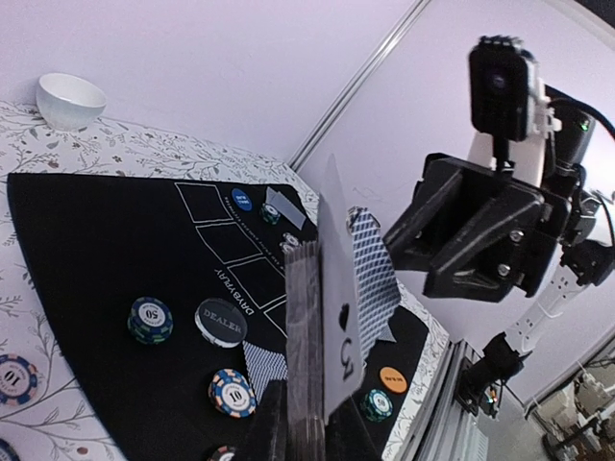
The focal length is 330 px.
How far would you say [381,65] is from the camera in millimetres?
907

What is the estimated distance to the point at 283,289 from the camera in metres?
0.469

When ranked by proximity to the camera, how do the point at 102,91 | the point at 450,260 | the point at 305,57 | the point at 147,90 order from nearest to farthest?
the point at 450,260 < the point at 102,91 < the point at 147,90 < the point at 305,57

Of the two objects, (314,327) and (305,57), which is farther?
(305,57)

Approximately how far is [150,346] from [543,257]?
1.019ft

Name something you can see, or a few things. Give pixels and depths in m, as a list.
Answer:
- raised card (336, 288): 0.082 m
- deck (339, 327): 0.077 m

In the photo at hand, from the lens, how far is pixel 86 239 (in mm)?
288

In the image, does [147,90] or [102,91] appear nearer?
[102,91]

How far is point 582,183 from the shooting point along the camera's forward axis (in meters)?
0.204

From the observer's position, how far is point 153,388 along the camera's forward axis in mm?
229

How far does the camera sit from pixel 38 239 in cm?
24.4

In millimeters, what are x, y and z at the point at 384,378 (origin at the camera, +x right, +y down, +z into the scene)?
(117, 222, 432)

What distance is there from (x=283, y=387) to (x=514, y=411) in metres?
0.873

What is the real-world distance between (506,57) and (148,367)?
1.087 feet

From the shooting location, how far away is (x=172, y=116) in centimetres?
62.3

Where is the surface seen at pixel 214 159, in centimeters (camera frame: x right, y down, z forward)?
(-19.3, -14.3, 67.7)

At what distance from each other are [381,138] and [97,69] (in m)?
0.744

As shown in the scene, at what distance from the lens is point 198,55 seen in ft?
1.830
